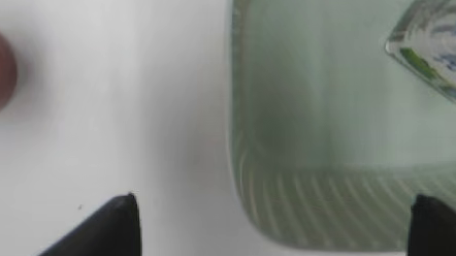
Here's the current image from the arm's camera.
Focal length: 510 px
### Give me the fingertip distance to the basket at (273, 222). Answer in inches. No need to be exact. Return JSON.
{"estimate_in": 6}

